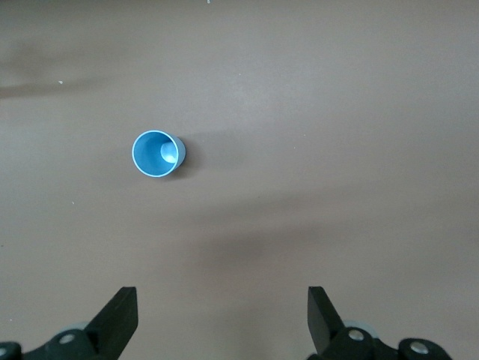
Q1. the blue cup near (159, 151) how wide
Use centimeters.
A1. That'd be about 9.0 cm.

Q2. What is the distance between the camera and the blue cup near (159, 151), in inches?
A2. Around 22.4 in.

